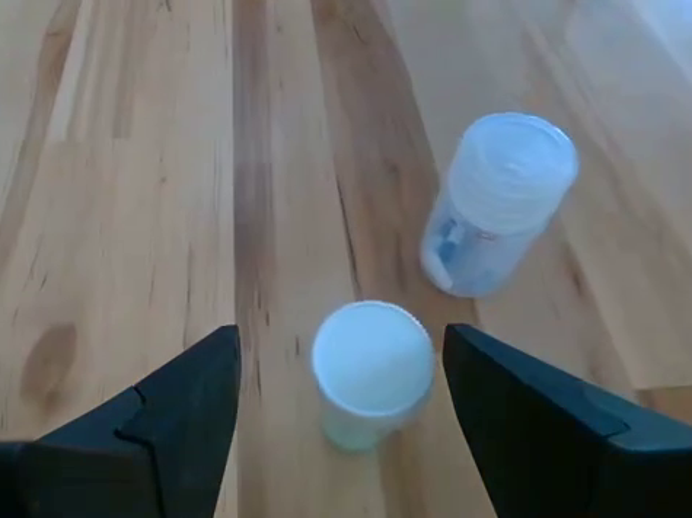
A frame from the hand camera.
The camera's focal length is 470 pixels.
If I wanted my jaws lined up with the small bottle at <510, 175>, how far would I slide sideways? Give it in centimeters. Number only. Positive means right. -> 4.5
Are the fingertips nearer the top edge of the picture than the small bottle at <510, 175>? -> no
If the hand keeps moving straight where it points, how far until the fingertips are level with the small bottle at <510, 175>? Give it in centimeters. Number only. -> 3.4
